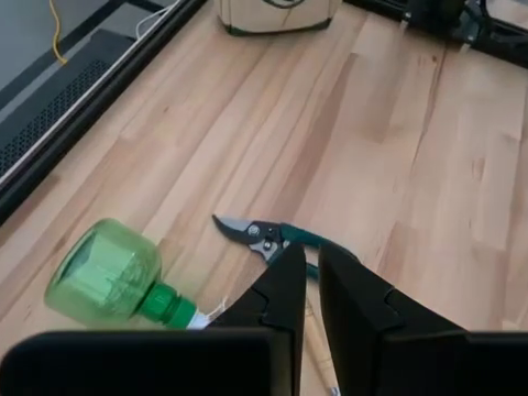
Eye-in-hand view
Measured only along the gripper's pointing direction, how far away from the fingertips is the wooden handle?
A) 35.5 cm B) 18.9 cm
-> B)
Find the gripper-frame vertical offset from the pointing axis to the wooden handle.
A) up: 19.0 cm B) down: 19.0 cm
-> B)
